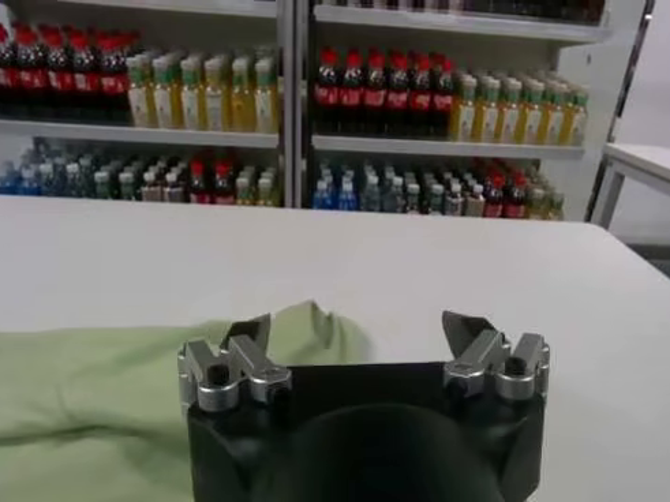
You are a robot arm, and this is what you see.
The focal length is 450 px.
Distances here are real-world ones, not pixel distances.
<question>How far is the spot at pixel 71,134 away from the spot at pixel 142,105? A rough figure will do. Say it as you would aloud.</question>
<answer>nine inches</answer>
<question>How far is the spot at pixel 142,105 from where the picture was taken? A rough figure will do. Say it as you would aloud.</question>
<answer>fifty-four inches</answer>
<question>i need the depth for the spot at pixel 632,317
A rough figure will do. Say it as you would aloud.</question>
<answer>seventeen inches</answer>
